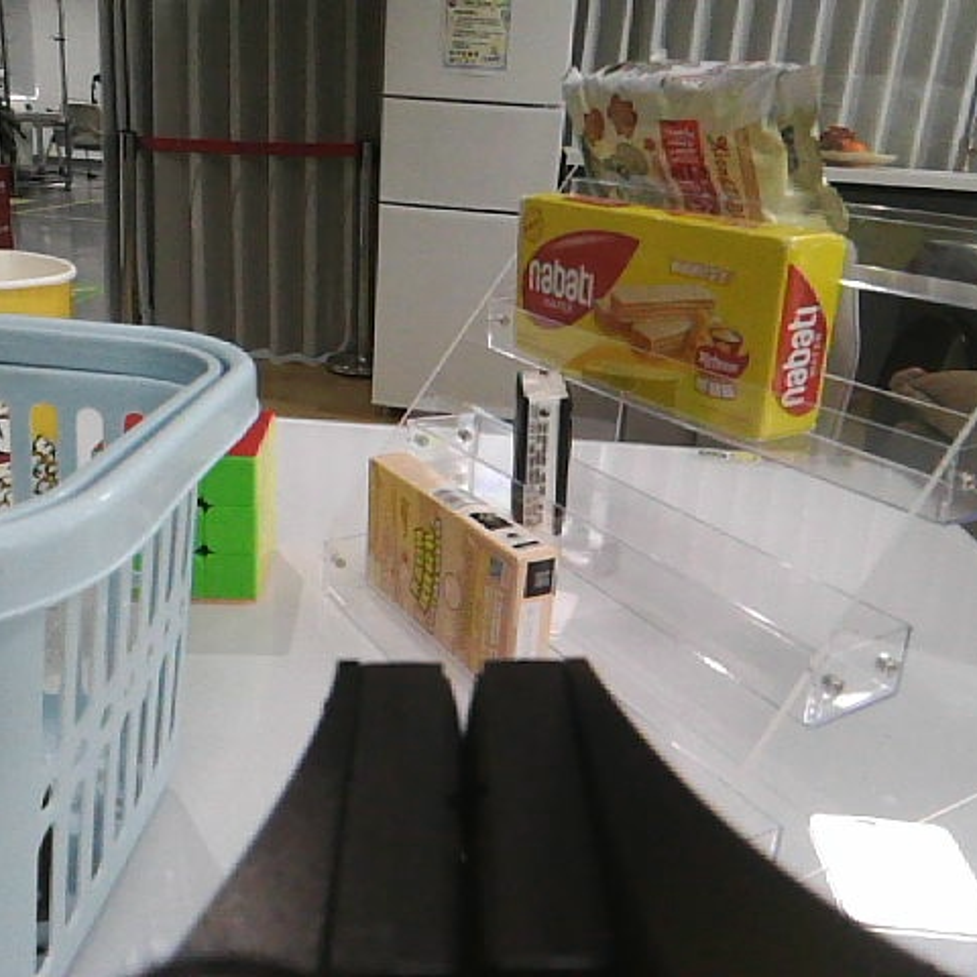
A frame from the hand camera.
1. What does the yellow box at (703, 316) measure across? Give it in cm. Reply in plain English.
Close to 9.0 centimetres.
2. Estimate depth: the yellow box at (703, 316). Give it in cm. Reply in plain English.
I'd say 46.3 centimetres.
